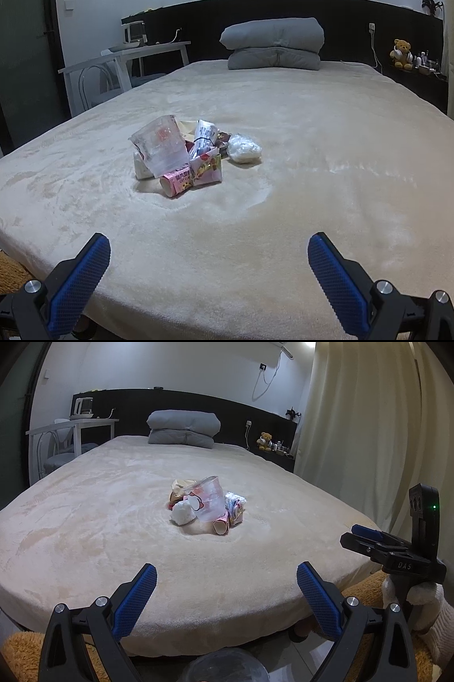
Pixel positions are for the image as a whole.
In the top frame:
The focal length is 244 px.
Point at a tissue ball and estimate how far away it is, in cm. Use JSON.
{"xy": [243, 148], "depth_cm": 39.0}
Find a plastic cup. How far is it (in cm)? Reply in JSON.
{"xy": [158, 148], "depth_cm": 33.5}
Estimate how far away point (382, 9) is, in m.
1.26
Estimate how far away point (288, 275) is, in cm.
21.8
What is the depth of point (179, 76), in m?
1.41
